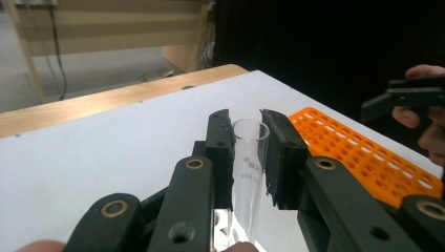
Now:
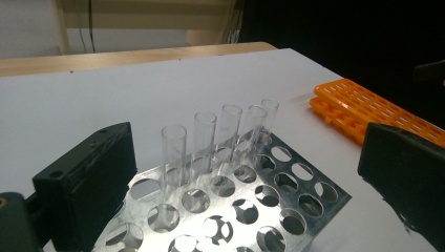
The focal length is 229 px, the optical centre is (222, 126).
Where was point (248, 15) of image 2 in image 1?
[220, 29]
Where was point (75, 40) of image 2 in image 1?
[42, 67]
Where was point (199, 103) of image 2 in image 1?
[160, 155]
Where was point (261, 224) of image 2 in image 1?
out of view
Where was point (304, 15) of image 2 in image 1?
[274, 26]
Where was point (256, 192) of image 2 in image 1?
out of view
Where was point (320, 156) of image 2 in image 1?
hidden
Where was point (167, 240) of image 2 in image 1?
out of view
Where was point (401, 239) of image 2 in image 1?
out of view
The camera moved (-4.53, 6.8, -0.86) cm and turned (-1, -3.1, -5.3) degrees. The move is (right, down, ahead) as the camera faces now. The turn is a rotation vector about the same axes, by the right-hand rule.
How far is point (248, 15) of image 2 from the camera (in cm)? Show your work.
Match in image 1: (220, 29)
Lens distortion: small
With the camera's turn undone = (220, 29) rotated by (1, 3.1, 5.3) degrees = (242, 25)
Parallax in y = 25 - 15 = 10 px
Pixels from centre = 25 - 126 = -101 px
Depth = (focal length · move down - pixels from centre · move ahead) / parallax = (229 · 6.8 - (-101) · (-0.86)) / 10 = (1557.2 - 86.86) / 10 = 1470.34 / 10 = 147.0 cm
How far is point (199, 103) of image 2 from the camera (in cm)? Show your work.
Match in image 1: (160, 155)
Lens distortion: small
With the camera's turn undone = (160, 155) rotated by (1, 3.1, 5.3) degrees = (171, 145)
Parallax in y = 145 - 103 = 42 px
Pixels from centre = 145 - 126 = 19 px
Depth = (focal length · move down - pixels from centre · move ahead) / parallax = (229 · 6.8 - 19 · (-0.86)) / 42 = (1557.2 - (-16.34)) / 42 = 1573.54 / 42 = 37.5 cm
